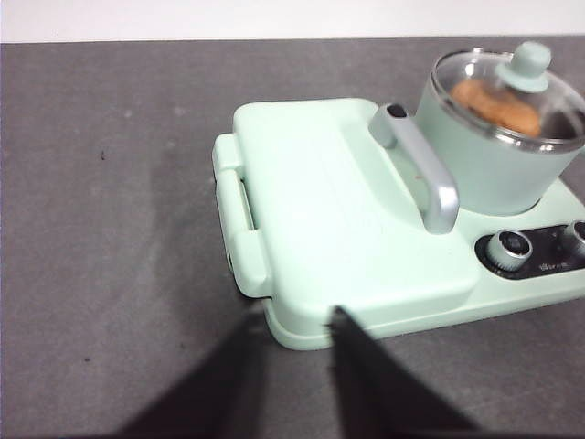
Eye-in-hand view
Between the point at 543,24 and the point at 25,250, the object deeper in the scene is the point at 543,24.
The real-world distance between the point at 492,79 and the point at 483,198 is approximately 0.12 metres.
The point at 194,97 lies at roughly 0.58 metres from the camera.
Of the point at 483,198 and the point at 111,413, the more distant from the viewpoint is the point at 483,198.
From where the picture was taken, the point at 492,79 is about 0.40 metres away.
Looking through the camera, the point at 503,60 is about 0.43 metres away.
